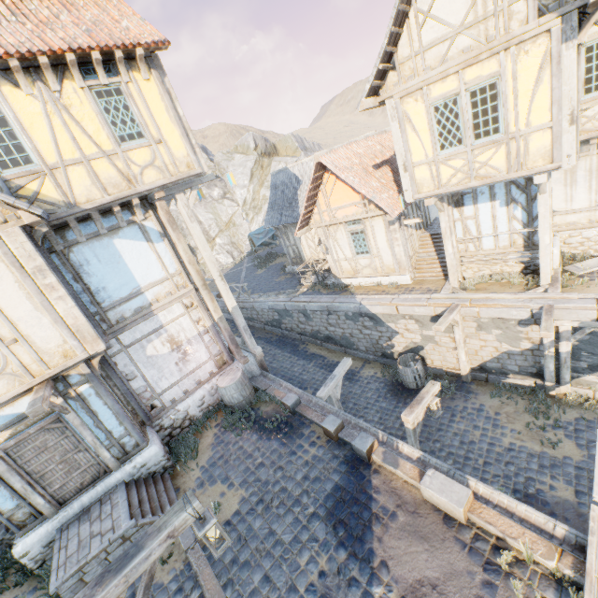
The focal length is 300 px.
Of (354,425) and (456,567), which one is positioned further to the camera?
(354,425)

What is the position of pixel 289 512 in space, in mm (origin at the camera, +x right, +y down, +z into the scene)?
(-205, 4455, 6238)

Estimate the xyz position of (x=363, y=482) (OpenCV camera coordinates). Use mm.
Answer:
(1358, 3840, 6254)

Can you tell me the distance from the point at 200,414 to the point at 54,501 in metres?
3.85

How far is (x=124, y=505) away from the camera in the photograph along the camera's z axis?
6.93 metres

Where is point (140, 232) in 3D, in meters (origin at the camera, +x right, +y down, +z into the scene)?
(-4.44, -1.87, 8.38)

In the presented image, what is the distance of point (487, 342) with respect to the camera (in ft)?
35.0

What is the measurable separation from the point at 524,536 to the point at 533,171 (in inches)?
309

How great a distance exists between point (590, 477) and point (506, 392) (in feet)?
10.6

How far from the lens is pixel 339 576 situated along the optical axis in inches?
197

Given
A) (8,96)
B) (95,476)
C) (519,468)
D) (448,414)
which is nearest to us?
(8,96)

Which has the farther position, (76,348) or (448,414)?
(448,414)

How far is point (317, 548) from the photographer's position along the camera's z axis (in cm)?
549

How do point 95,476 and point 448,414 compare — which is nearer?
point 95,476

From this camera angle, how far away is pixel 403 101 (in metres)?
8.45

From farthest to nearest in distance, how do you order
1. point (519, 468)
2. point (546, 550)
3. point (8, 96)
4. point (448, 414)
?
point (448, 414) → point (519, 468) → point (8, 96) → point (546, 550)

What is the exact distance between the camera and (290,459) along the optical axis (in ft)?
24.2

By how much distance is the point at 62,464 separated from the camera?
7055 millimetres

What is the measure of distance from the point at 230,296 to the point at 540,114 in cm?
954

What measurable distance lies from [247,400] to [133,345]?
3.74 m

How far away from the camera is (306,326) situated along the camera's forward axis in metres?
16.3

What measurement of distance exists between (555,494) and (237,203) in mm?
39673

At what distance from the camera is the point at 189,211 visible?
898 centimetres
